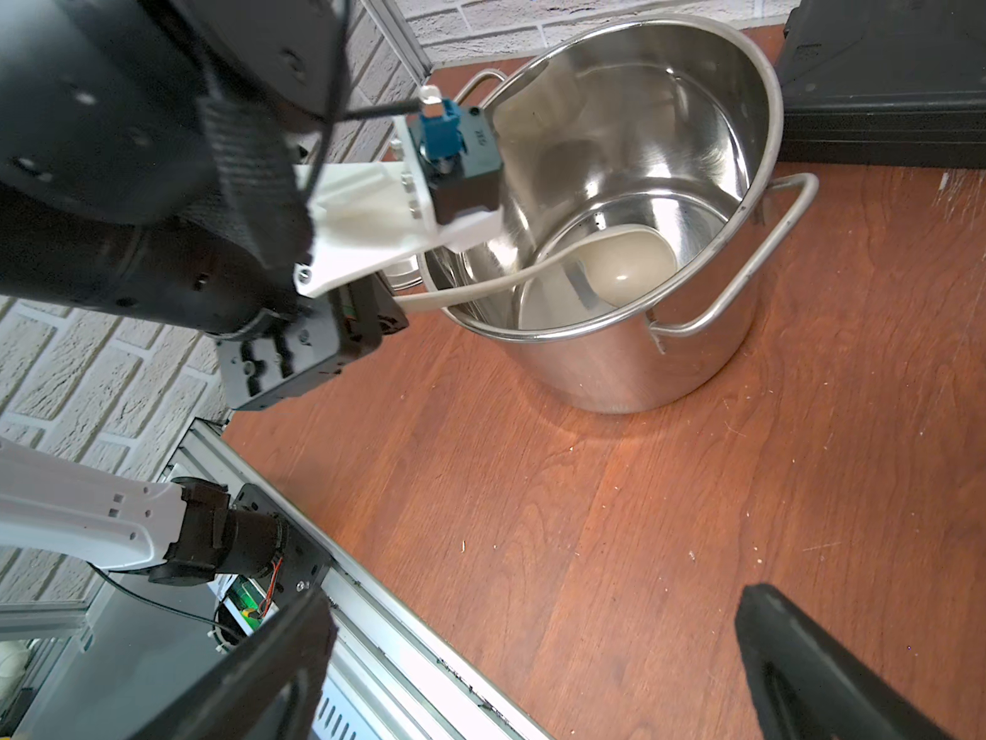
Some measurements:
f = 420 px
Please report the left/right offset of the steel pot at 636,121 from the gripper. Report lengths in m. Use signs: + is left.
-0.089
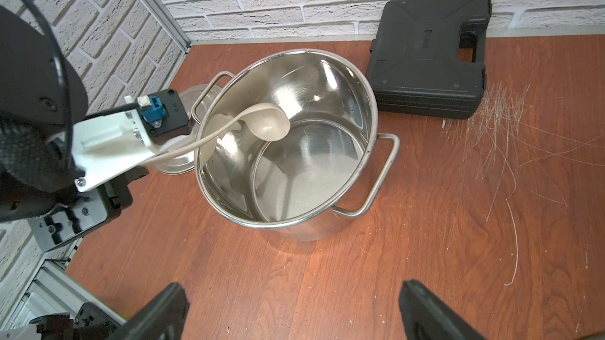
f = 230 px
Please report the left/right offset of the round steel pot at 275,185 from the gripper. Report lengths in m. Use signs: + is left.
0.043
